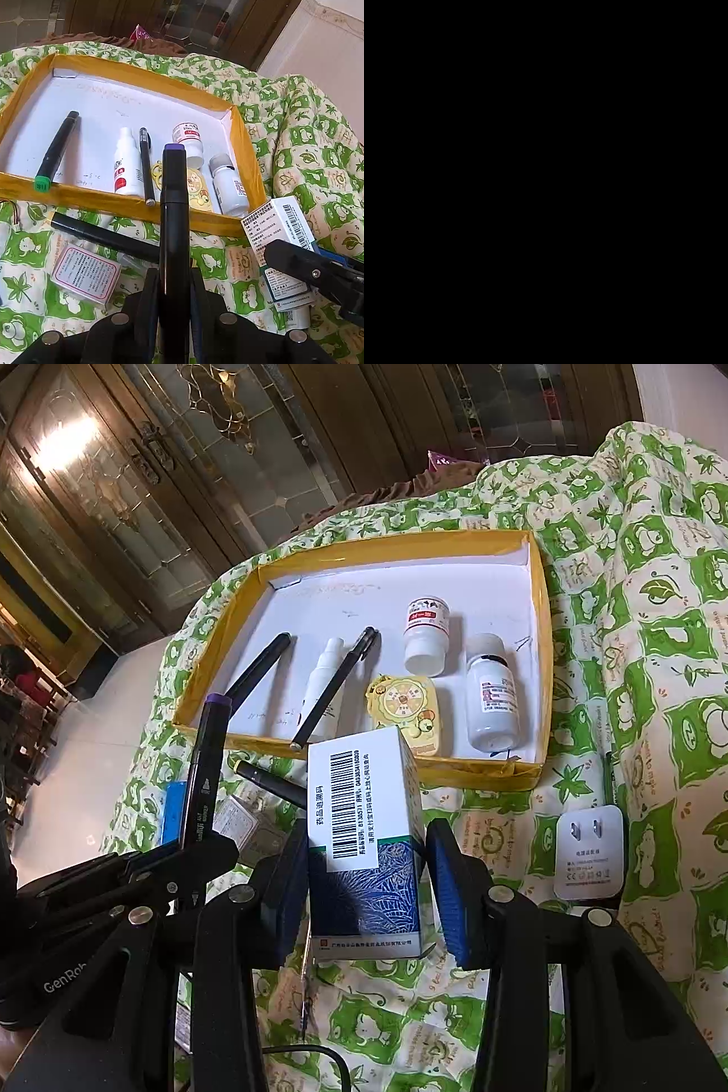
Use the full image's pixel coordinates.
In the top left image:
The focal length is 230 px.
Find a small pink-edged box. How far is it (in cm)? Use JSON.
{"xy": [85, 274], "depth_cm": 15.4}
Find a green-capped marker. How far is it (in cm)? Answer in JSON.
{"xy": [56, 150], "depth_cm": 17.5}
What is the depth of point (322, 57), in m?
0.680
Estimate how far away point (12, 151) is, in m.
0.198
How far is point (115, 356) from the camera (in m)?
0.062
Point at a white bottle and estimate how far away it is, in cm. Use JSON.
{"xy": [229, 187], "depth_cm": 26.4}
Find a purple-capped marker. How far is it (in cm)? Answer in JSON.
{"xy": [171, 202], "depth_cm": 11.4}
